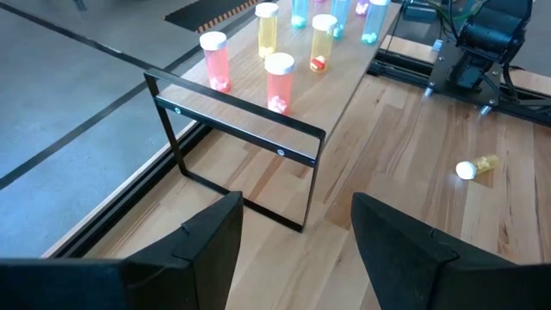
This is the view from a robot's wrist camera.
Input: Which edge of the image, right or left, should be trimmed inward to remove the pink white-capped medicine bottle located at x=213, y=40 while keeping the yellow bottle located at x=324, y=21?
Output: left
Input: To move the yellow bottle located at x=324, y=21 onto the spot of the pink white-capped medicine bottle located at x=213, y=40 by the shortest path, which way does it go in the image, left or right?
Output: left
